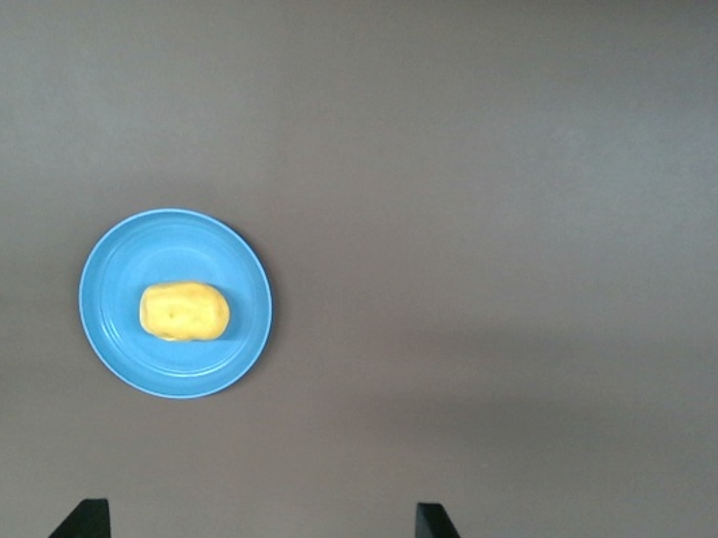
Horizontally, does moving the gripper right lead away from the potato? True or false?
true

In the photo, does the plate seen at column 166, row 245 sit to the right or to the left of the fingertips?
left

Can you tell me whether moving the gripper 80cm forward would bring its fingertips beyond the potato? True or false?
true

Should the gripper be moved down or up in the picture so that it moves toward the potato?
up

